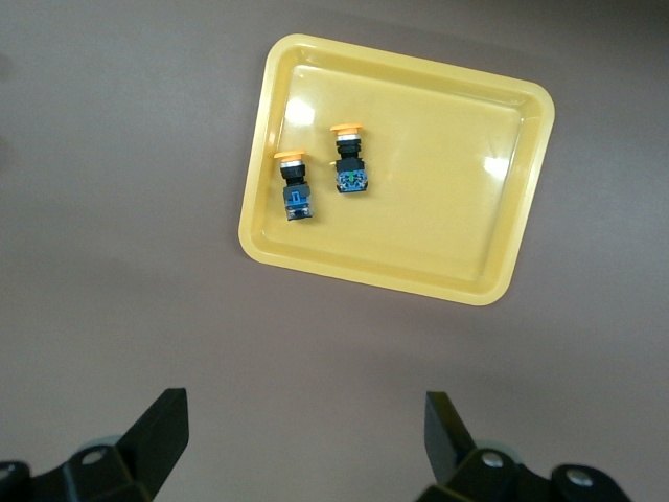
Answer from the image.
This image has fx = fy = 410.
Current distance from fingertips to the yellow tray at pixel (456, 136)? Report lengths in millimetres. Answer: Approximately 411 mm.
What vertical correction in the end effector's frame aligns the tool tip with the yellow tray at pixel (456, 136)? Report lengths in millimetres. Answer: 161 mm up.
